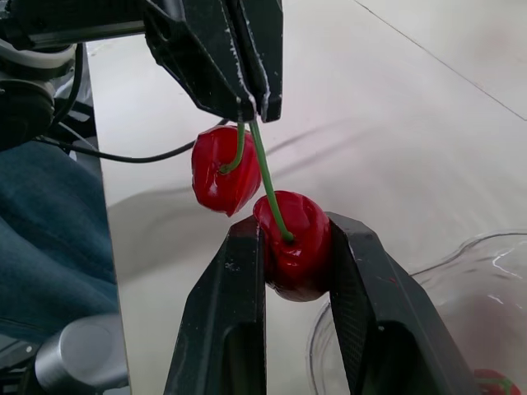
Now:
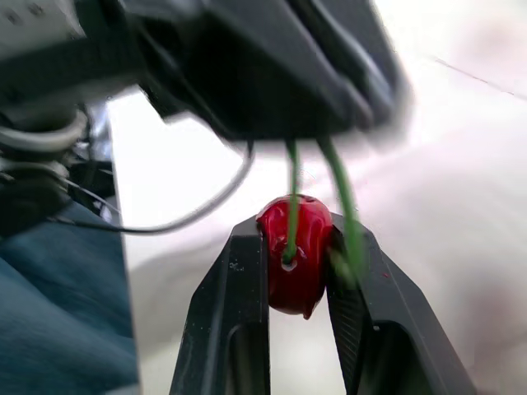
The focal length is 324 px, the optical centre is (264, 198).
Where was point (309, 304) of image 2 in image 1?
on the gripper
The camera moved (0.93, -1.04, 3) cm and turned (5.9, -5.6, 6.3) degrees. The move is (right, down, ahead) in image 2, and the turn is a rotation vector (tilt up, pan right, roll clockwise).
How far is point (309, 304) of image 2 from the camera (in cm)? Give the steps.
Match in image 1: it moves with the camera, so can't triangulate
Depth ~ 7.7 cm
